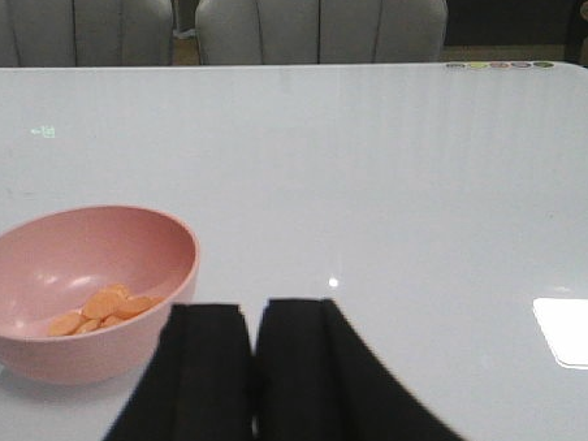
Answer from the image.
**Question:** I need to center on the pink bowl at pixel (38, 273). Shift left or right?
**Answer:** Left

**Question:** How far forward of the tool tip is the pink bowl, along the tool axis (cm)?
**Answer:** About 26.2 centimeters

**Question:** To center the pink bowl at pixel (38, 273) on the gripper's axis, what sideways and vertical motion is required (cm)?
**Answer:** 13.2 centimeters to the left and 13.2 centimeters down

